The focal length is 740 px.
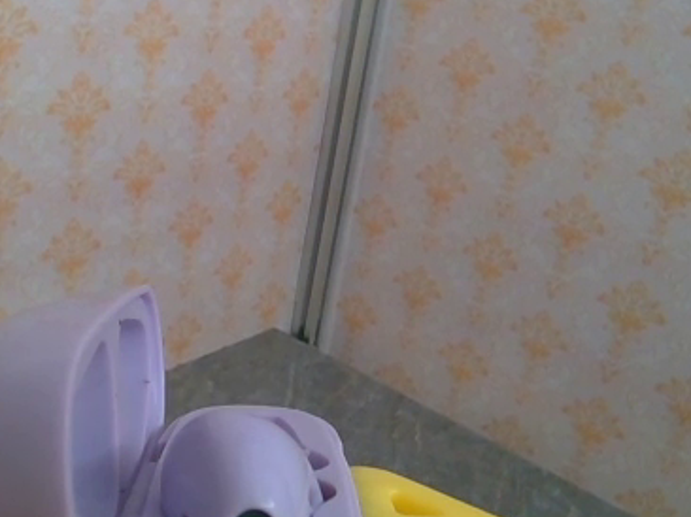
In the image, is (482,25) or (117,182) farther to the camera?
(482,25)

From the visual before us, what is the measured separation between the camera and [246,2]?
682 mm

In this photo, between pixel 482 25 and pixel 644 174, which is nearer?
pixel 644 174

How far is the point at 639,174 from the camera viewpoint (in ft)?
2.294

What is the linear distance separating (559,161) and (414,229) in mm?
174

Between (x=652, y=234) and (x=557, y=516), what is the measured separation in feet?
0.855

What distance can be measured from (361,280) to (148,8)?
0.422 metres

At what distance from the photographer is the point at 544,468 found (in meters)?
0.805

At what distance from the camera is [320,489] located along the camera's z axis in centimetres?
6.8

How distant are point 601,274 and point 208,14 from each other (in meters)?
0.436

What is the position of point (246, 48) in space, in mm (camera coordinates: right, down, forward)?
(-96, -203, 704)

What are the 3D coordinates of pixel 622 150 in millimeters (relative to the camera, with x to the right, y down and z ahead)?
(244, -98, 703)

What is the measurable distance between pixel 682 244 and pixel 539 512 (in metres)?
0.264

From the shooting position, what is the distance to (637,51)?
680 millimetres

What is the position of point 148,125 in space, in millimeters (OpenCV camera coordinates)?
(-174, -118, 637)

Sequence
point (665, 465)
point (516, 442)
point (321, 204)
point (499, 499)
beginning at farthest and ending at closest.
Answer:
point (321, 204)
point (516, 442)
point (665, 465)
point (499, 499)

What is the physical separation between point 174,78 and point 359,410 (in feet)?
1.233

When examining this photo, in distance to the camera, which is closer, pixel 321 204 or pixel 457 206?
pixel 457 206

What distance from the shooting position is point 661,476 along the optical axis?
74.0 cm

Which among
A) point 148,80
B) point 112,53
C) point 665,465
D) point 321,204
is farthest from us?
point 321,204

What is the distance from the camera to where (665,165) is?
0.686m

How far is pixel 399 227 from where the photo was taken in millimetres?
851

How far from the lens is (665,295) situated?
708mm
